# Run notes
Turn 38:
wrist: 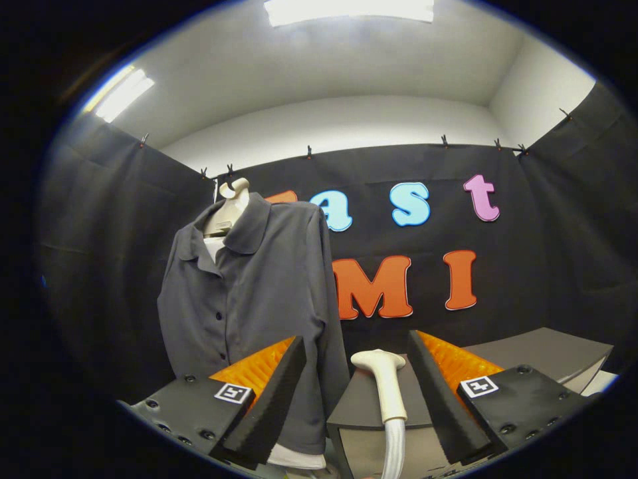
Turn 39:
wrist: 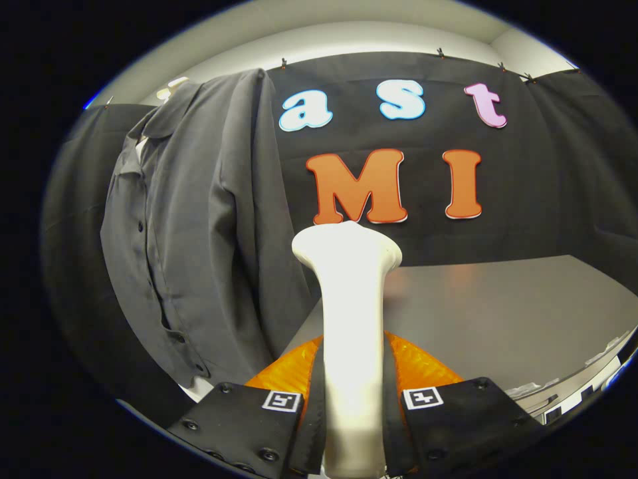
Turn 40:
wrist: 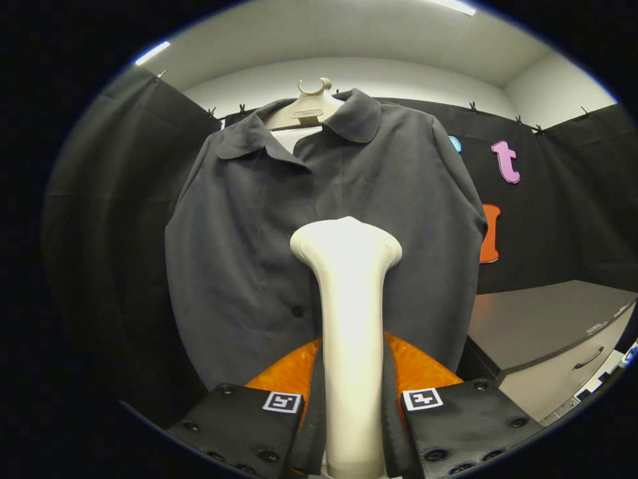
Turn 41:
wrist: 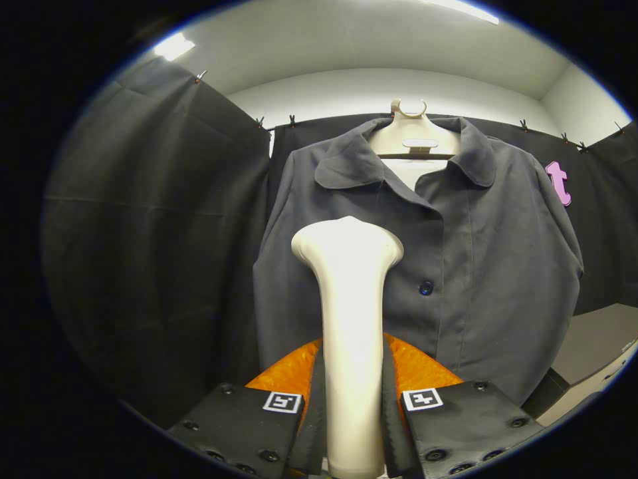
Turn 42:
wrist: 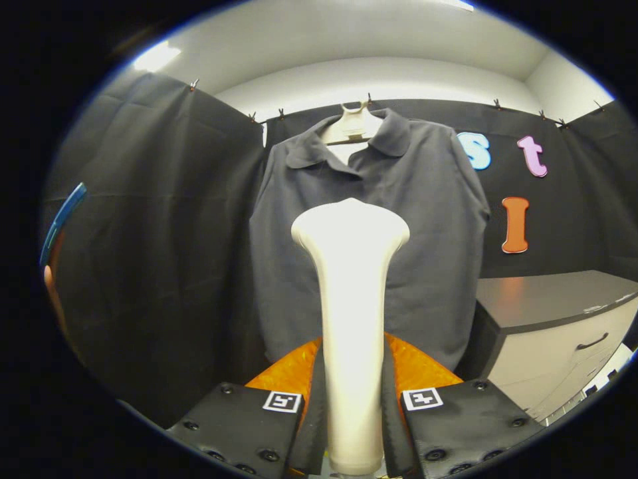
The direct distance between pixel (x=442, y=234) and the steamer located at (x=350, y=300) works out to 26.1 cm.
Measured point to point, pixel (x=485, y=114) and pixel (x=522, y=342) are 133.8 cm apart.
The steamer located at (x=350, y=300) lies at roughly 11.9 cm from the camera.
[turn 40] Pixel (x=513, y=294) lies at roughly 34.9 cm from the camera.
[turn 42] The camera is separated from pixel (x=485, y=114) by 76.4 cm.
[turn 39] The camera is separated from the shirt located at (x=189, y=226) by 23.6 cm.
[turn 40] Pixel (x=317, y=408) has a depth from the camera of 6.0 cm.
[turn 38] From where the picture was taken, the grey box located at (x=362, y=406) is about 24.5 cm away.
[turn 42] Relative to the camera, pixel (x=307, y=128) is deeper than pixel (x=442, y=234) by 88.6 cm.
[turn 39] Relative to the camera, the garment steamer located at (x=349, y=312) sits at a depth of 11.8 cm.
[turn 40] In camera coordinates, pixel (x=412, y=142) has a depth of 25.7 cm.
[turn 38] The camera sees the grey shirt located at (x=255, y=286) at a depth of 38.0 cm.
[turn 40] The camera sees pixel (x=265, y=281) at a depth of 25.7 cm.
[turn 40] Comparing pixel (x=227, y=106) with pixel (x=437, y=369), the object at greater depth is pixel (x=227, y=106).
